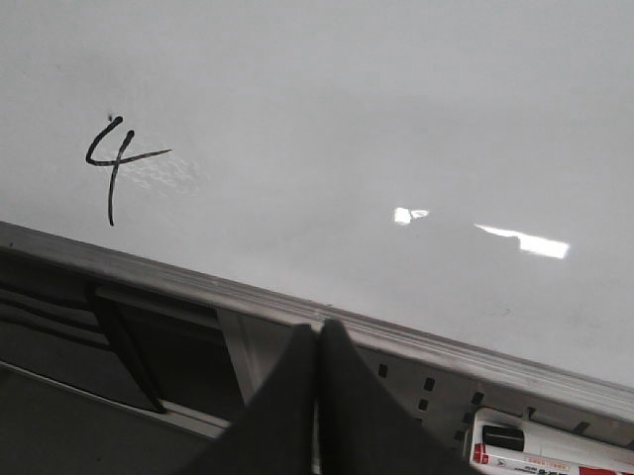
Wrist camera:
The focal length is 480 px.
| estimated depth of the point at x=523, y=334 | 28.1 centimetres |
| estimated depth of the point at x=596, y=183 | 26.2 centimetres |
| depth separation the point at x=521, y=193 to the point at x=58, y=49 | 7.0 centimetres |
| the point at x=322, y=270 depth value | 31.0 centimetres |
